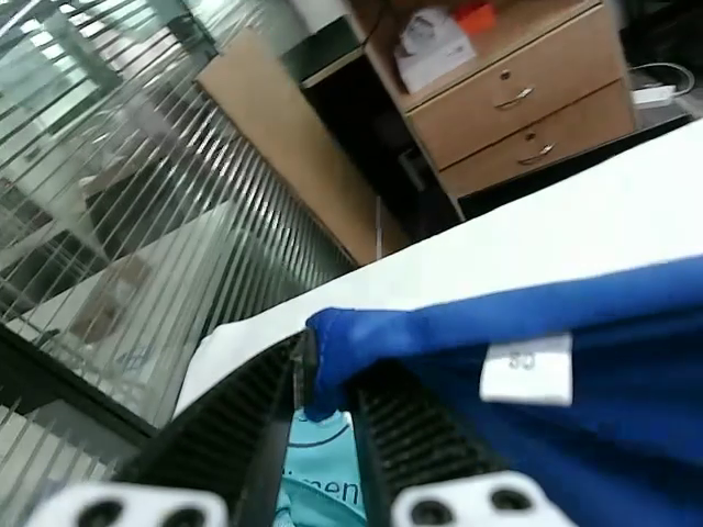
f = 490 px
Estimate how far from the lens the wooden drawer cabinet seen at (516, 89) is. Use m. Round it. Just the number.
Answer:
1.4
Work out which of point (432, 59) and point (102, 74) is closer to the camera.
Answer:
point (102, 74)
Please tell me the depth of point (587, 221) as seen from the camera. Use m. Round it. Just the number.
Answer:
0.5
